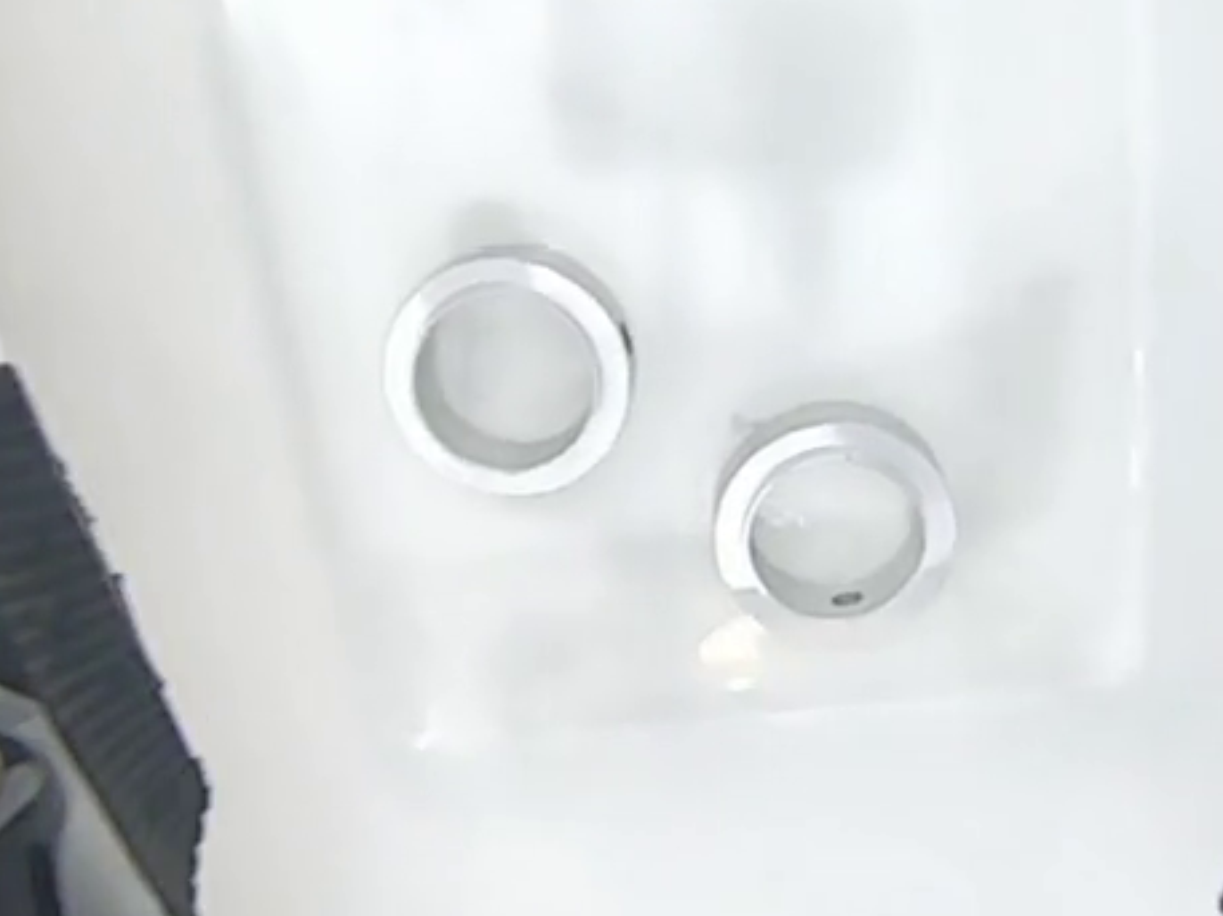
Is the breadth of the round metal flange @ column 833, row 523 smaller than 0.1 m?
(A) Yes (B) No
(A)
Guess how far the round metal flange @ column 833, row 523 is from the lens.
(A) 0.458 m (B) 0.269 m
(B)
